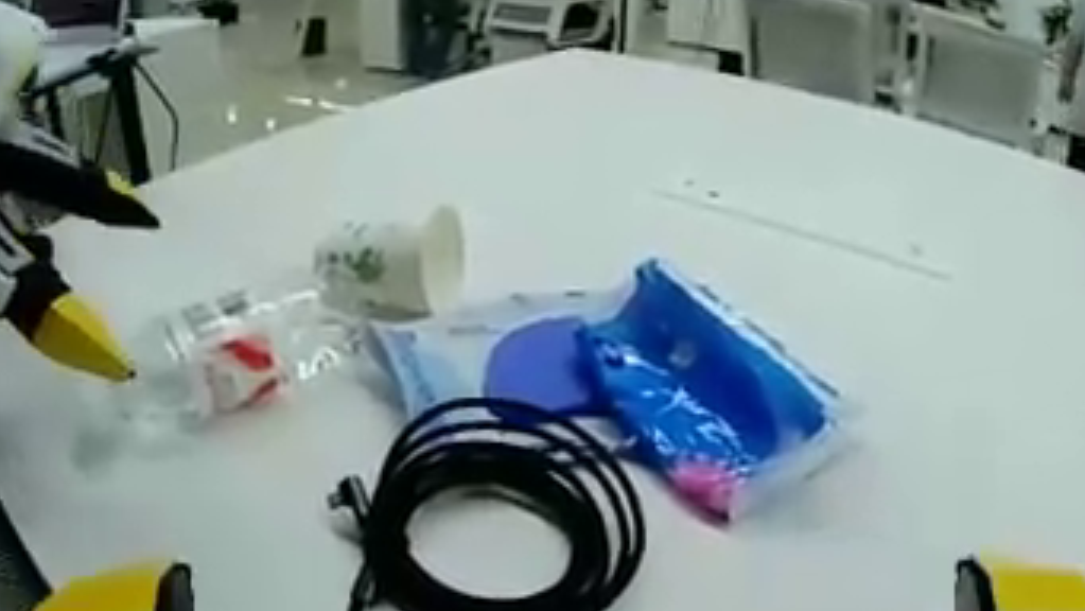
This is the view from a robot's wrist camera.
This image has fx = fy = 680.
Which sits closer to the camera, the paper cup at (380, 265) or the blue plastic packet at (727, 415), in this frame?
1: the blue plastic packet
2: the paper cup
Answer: 1
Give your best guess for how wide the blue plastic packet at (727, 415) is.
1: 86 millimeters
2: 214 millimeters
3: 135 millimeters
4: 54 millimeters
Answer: 1
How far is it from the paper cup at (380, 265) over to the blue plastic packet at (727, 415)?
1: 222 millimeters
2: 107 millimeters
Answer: 1
